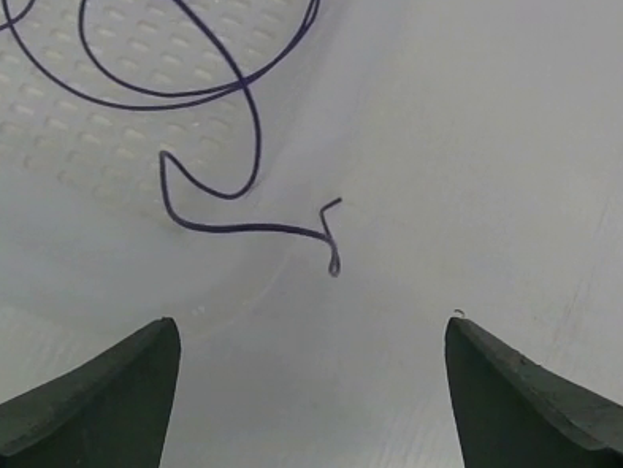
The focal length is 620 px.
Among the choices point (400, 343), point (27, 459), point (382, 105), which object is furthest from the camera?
point (382, 105)

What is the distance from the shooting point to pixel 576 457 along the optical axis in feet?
0.24

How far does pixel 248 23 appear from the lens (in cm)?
28.8

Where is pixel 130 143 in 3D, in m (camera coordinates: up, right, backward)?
(0.039, -0.080, -0.270)

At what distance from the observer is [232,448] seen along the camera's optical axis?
0.25 m

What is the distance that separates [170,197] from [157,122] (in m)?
0.03

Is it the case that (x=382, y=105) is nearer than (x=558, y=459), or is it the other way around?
(x=558, y=459)

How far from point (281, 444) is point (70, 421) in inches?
7.00

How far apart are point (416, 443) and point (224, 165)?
0.14 meters

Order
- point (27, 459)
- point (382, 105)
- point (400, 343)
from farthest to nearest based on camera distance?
point (382, 105) → point (400, 343) → point (27, 459)

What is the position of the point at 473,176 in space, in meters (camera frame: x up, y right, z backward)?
(0.026, 0.072, -0.287)

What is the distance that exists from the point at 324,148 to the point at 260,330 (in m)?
0.09

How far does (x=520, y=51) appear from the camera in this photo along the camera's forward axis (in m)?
0.30

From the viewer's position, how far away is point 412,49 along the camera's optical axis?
0.30 m

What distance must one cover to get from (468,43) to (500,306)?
0.419 feet

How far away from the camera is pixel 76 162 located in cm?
26.6

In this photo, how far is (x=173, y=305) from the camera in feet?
0.85

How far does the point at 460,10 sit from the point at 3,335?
0.26 m

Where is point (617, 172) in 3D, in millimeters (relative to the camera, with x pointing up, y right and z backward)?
(29, 144, -295)

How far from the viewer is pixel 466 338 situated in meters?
0.13

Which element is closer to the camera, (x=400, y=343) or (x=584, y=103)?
(x=400, y=343)

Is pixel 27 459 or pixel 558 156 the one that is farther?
pixel 558 156

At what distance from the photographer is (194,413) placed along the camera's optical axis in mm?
250
